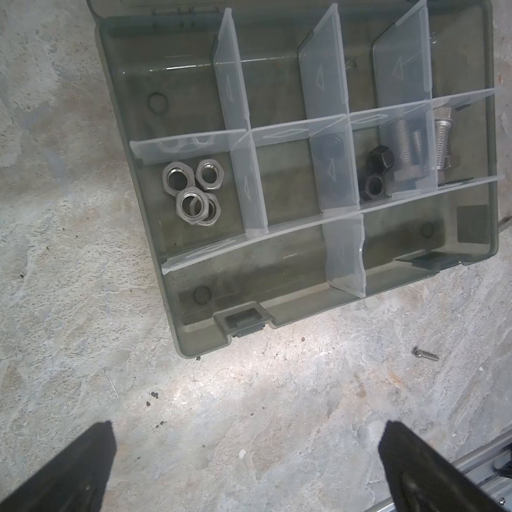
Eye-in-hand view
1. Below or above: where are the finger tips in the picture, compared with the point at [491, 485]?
Above
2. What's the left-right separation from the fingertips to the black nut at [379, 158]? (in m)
Right: 0.120 m
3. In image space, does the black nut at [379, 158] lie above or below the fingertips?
Above
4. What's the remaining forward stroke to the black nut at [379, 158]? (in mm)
206 mm
